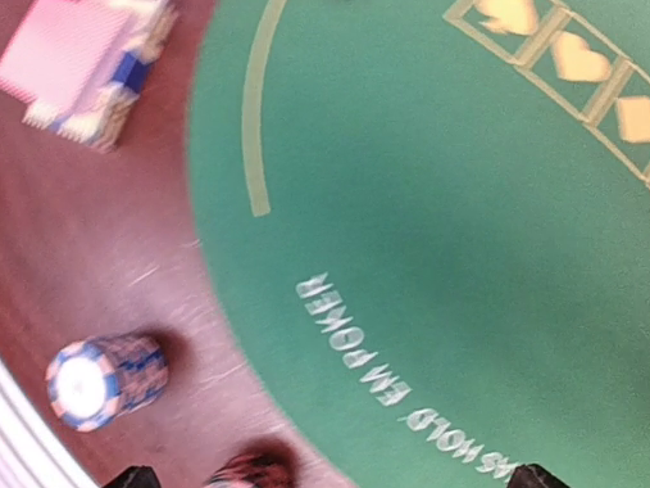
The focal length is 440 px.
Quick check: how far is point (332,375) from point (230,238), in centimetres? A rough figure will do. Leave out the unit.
8
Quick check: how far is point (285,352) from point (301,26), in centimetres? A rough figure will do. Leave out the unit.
17
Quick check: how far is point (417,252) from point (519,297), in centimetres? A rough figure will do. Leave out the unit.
5
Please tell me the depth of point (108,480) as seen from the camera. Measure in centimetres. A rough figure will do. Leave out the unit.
21
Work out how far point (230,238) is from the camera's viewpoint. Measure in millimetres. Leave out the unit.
210
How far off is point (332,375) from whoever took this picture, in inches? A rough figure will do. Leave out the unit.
8
